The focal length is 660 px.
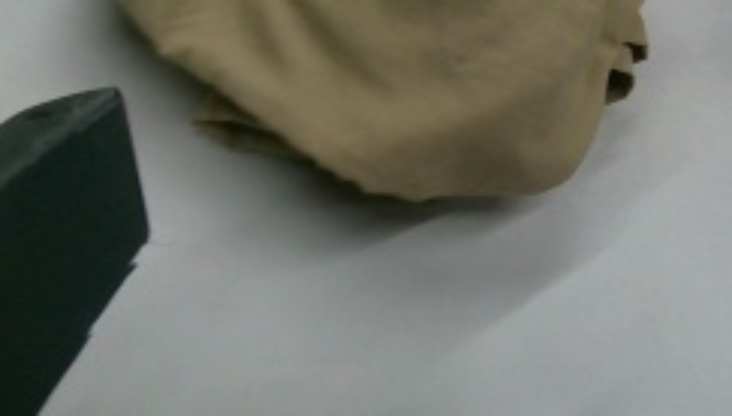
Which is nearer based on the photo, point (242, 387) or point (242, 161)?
point (242, 387)

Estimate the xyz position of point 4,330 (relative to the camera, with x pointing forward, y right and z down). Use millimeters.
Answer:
(66, -34, 11)

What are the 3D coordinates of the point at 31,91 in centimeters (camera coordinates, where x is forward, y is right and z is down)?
(18.4, -9.0, -3.2)

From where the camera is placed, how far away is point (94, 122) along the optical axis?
0.080 metres

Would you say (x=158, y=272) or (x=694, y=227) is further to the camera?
(x=694, y=227)

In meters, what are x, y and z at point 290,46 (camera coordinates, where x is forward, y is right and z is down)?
(0.155, -0.018, -0.038)

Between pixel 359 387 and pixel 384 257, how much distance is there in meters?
0.034

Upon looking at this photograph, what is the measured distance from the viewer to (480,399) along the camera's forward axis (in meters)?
0.144

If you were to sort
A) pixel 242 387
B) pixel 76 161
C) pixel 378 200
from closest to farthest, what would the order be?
pixel 76 161 → pixel 242 387 → pixel 378 200

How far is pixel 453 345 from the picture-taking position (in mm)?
151

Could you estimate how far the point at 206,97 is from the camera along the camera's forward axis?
0.190 metres

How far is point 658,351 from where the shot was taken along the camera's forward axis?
0.157m

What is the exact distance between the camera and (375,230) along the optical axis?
169 millimetres

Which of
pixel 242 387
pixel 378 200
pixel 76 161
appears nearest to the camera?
pixel 76 161

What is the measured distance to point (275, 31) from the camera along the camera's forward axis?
0.512 ft

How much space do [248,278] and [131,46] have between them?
92 mm

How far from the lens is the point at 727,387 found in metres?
0.153

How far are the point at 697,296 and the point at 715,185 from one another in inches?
1.89

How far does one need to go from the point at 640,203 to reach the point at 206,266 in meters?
0.123

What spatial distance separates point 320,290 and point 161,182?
0.165 ft

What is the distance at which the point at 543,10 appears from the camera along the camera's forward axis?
0.145 metres

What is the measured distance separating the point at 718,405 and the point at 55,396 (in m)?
0.143

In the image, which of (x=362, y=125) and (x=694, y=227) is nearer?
(x=362, y=125)
